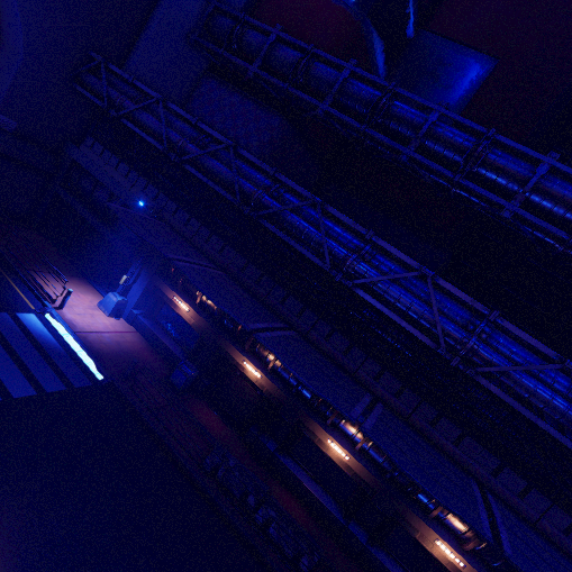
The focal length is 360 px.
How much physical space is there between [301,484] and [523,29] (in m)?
31.1

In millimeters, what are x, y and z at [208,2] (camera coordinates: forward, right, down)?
(22070, -4587, -16636)

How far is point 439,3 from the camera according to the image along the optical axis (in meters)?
27.0

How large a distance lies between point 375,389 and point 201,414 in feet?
25.6

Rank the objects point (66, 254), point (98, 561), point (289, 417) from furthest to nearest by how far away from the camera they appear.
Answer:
point (66, 254)
point (289, 417)
point (98, 561)

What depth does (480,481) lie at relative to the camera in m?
12.5

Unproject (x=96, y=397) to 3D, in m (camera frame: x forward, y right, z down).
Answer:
(13.21, -7.11, 4.19)

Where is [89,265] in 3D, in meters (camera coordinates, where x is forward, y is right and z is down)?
(21.14, -11.55, -1.14)

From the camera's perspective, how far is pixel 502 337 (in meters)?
12.6

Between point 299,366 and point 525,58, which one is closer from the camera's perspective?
point 299,366

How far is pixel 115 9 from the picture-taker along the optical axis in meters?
20.4

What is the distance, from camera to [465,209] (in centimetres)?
2478

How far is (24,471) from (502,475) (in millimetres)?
14983

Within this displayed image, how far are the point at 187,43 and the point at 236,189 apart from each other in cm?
1305

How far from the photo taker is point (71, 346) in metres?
14.8

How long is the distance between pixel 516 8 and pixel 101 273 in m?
31.9

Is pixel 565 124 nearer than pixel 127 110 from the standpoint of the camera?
No

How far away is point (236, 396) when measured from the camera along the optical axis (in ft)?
56.1

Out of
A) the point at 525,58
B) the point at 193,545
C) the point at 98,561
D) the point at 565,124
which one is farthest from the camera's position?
the point at 565,124

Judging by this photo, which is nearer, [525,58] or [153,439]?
[153,439]

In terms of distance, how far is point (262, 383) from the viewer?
1588 cm

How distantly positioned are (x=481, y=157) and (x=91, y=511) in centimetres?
1880

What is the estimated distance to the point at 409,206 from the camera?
1029 inches
